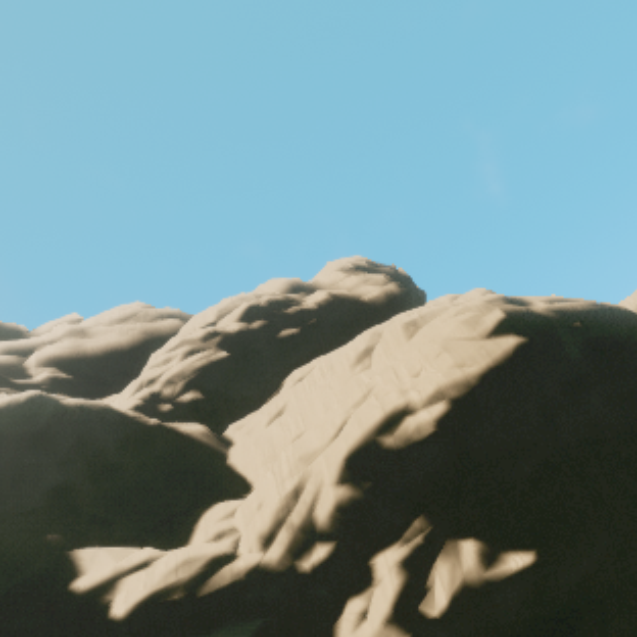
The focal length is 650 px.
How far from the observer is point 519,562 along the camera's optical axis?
29.6m

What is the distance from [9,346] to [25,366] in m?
6.06

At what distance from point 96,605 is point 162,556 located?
418 centimetres

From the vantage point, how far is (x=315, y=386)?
48.3m

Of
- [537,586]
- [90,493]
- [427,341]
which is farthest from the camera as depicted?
[90,493]

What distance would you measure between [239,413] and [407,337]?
18.3 metres

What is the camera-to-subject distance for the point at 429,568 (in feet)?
105

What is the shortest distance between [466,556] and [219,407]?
2902cm

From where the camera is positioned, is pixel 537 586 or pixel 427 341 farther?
pixel 427 341

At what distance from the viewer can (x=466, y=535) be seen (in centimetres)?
3183

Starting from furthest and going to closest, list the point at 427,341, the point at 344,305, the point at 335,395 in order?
the point at 344,305 → the point at 335,395 → the point at 427,341

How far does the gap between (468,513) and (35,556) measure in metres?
24.5

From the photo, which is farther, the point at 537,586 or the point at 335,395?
the point at 335,395

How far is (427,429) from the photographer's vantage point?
34.8 meters

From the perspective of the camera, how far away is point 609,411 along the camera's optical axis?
3942cm

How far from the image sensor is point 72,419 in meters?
51.1

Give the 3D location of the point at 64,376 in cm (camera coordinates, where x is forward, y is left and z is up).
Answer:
(7147, 2435, -595)

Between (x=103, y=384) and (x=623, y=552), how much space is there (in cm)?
5475

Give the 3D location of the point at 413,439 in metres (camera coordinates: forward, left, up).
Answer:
(34.92, -5.34, -6.62)

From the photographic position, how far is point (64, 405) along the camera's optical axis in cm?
5163

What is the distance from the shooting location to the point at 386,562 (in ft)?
107

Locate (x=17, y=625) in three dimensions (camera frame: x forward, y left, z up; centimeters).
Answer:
(3668, 1479, -1574)

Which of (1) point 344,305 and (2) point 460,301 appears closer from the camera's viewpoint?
(2) point 460,301
